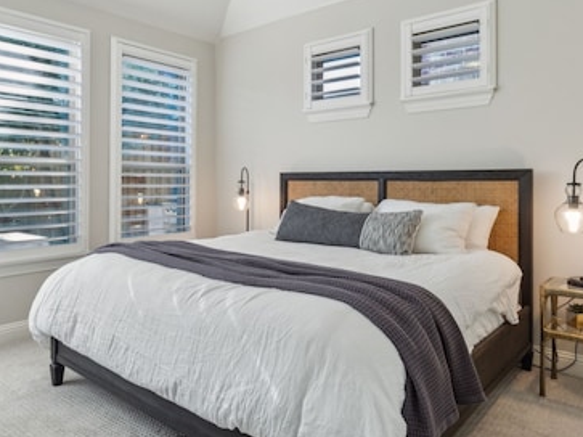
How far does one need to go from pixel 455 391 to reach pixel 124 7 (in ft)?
12.8

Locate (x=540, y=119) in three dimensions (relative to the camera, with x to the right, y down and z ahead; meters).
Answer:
(1.65, -0.67, 3.28)

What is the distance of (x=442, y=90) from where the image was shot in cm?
361

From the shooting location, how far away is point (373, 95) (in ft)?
13.1

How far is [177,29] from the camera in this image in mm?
4654

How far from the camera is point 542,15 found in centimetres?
321

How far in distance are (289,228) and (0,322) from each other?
227cm

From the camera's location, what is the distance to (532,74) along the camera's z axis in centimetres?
328

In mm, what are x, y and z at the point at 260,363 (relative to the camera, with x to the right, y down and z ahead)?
(-111, 503, 1773)

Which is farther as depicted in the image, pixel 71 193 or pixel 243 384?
pixel 71 193

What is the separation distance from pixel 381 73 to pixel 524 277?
6.11ft

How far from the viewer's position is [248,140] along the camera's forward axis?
4927 millimetres

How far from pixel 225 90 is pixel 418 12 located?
2.19 metres

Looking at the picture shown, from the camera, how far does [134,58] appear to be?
433cm

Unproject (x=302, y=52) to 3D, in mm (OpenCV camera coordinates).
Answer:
(101, -1552, 4426)

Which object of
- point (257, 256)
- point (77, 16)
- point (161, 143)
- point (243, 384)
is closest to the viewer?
point (243, 384)

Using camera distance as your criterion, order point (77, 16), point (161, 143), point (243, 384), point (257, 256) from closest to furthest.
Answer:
point (243, 384), point (257, 256), point (77, 16), point (161, 143)

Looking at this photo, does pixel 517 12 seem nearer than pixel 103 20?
Yes

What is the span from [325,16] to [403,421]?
3.58 m

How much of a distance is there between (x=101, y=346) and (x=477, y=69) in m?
3.01

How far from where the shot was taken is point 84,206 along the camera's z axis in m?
4.02

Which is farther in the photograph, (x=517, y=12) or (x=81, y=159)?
(x=81, y=159)

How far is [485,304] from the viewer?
8.38 feet
